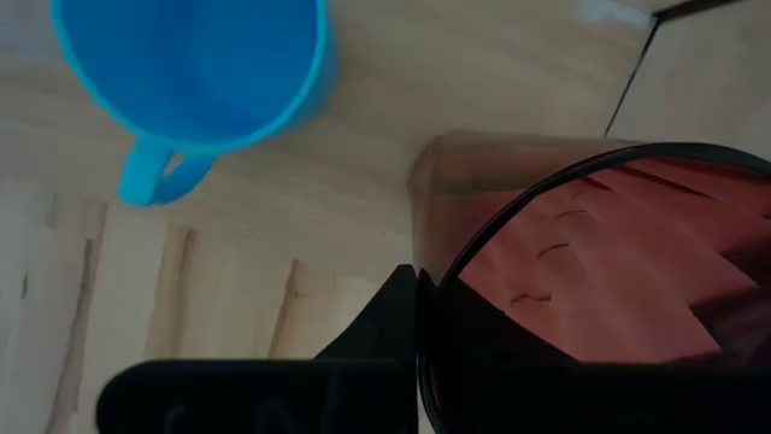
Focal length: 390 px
Dragging a cursor across the photo from the right edge to the left edge, which would it pass first, the plank at (696, 100) or the blue mug at (207, 71)?
A: the blue mug
B: the plank
B
If you cut out the blue mug at (207, 71) and the plank at (696, 100) and pasted them in a row reversing their left-to-right order, which would be leftmost, the plank at (696, 100) or the blue mug at (207, 71)?
A: the blue mug
B: the plank
B
